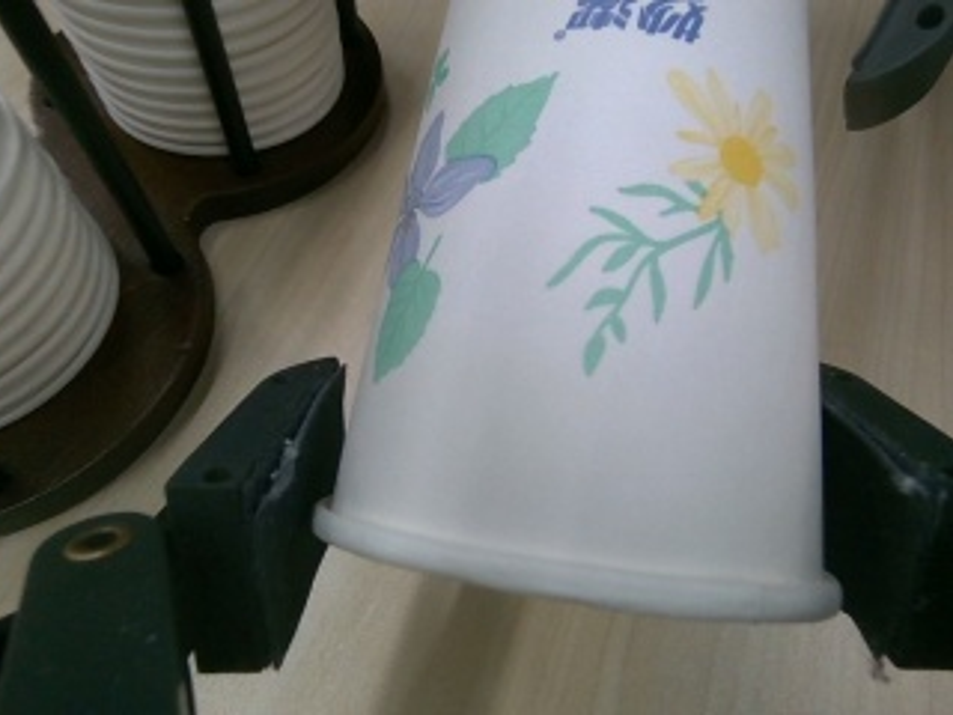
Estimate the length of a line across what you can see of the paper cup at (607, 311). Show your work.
Physical size ≈ 4.4 cm
Edges: (382, 311), (817, 311)
Size in pixels = 817 − 382 = 435 px
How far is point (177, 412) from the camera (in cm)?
16.2
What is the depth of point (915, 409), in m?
0.18
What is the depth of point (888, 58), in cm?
8.7
